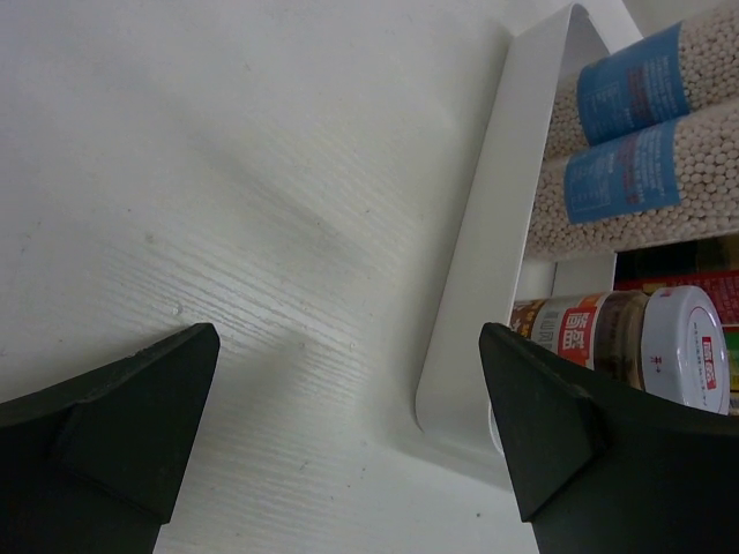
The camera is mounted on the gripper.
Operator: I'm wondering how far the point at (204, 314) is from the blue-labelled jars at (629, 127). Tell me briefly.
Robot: Roughly 23.3cm.
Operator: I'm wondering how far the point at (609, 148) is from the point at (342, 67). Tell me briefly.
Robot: Roughly 13.8cm.
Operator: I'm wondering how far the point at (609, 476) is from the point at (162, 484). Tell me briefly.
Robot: Roughly 9.9cm.
